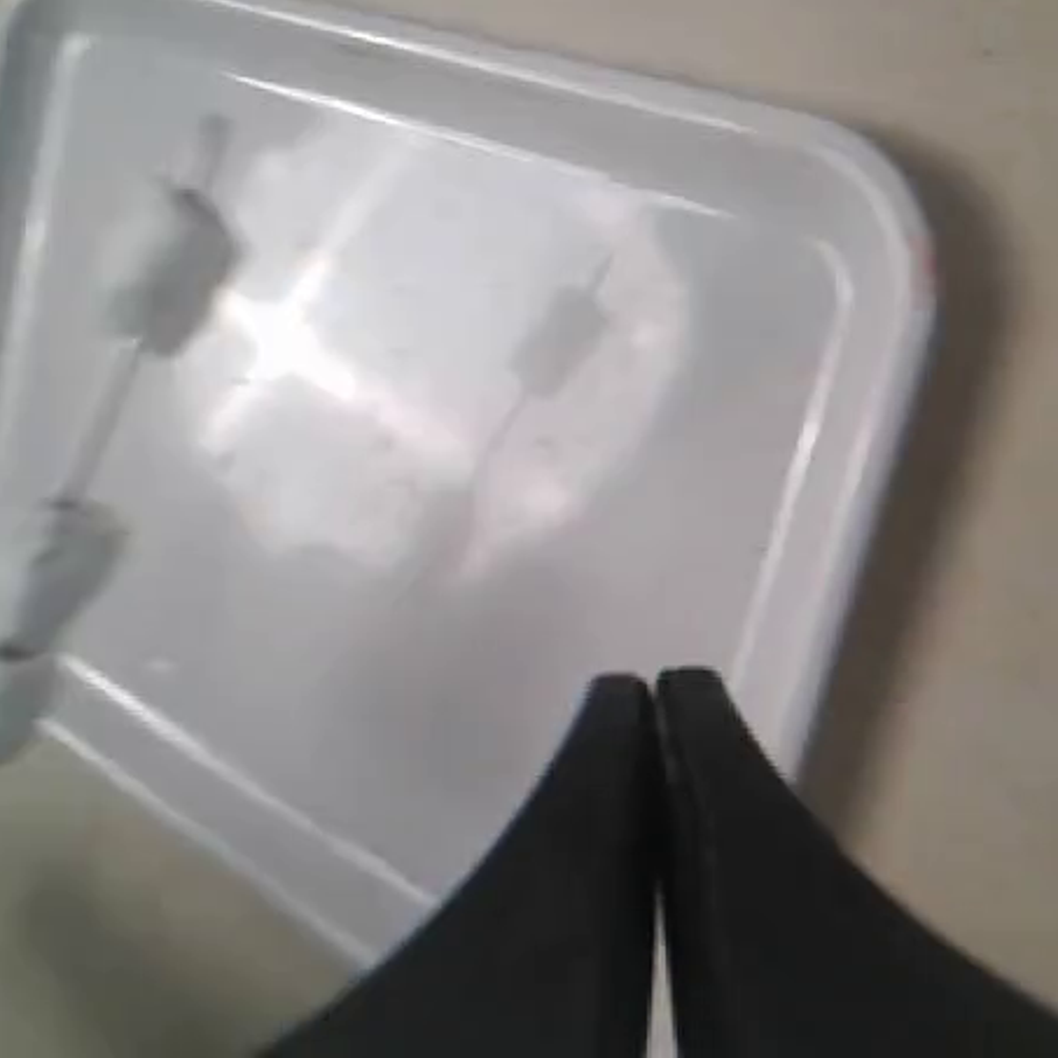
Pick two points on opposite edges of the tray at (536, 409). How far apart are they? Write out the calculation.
Physical span ≈ 19.7 cm
Edges: (294, 910), (493, 48)
Apparent span = √((493 − 294)² + (910 − 48)²) = 885 px
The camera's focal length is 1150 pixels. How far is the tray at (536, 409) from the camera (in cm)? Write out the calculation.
Distance = focal length × physical span / apparent span = 1150 × 19.7 / 885 = 25.6 cm
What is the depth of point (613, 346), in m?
0.225
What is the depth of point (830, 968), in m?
0.067
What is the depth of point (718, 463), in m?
0.214
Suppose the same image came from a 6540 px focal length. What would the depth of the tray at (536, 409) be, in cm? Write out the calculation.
Distance = focal length × physical span / apparent span = 6540 × 19.7 / 885 = 145.6 cm
